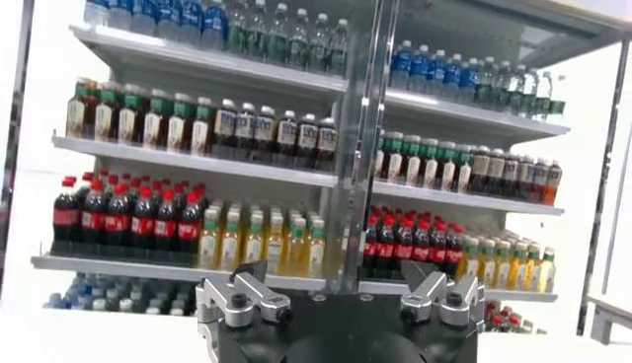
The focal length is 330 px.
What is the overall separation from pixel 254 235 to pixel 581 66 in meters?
2.306

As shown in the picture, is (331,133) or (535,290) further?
(535,290)

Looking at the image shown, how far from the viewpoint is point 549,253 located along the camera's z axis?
1.337 metres

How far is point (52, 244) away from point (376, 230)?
1.040 metres

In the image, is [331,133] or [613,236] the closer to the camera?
[331,133]

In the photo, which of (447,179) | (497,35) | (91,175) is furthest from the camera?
(497,35)

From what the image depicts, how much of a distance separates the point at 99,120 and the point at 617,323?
1.837 m

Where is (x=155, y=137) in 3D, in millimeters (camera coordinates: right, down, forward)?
(-515, -158, 1040)

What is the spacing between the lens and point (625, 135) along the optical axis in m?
2.202

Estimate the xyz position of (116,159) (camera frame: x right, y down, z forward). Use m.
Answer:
(-0.787, -0.108, 1.272)

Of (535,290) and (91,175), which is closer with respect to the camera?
(91,175)

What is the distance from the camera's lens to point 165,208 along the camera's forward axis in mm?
1026

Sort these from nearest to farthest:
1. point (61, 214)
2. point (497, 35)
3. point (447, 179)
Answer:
point (61, 214) → point (447, 179) → point (497, 35)

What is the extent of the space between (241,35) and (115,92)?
1.474 ft

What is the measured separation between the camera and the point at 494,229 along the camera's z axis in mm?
1540

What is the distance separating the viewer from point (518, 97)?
4.406 feet

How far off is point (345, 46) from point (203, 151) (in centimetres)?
62.6

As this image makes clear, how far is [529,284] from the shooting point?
1.308 m

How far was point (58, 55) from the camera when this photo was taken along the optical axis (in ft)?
4.552

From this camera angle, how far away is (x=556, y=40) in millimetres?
1462

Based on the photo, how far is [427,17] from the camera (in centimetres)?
139.5

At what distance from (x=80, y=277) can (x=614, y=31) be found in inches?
89.98

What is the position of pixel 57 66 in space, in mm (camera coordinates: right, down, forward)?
(-1110, -516, 1386)
